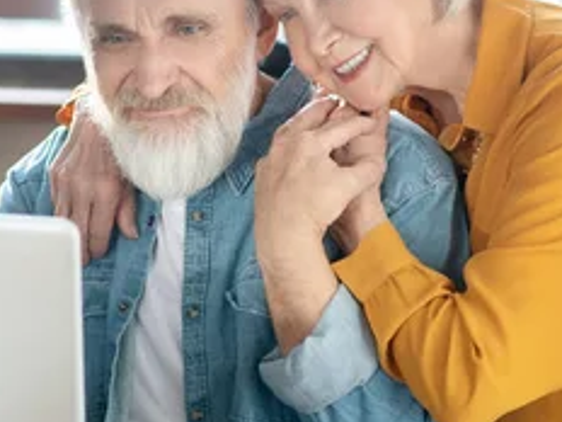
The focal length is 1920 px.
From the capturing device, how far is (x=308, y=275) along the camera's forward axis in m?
1.74

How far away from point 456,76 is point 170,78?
0.97ft

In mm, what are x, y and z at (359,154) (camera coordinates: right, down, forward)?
(75, -55, 1850)

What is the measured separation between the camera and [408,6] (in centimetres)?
192

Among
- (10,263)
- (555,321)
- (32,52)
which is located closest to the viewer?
(10,263)

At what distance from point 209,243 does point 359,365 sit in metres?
0.27

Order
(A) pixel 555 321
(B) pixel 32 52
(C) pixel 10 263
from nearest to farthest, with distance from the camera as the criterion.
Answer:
1. (C) pixel 10 263
2. (A) pixel 555 321
3. (B) pixel 32 52

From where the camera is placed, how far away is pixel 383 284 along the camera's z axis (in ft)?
5.73

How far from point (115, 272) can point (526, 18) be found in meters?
0.50

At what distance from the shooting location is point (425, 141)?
1942 millimetres

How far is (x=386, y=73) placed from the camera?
1903 mm

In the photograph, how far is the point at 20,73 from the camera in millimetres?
3865

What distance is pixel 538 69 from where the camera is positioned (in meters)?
1.91

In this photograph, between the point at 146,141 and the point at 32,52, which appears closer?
the point at 146,141

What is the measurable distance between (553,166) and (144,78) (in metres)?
0.43

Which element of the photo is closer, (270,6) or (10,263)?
(10,263)

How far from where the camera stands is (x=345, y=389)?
68.2 inches

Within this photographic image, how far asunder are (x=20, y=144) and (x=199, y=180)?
178 centimetres

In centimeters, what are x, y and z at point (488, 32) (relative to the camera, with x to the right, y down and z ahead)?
(21, -18, 196)

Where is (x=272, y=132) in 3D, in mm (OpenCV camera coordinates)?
(-9, -83, 2024)

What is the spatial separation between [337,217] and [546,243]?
0.19m

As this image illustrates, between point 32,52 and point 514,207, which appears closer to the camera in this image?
point 514,207

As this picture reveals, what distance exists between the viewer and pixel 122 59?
77.7 inches
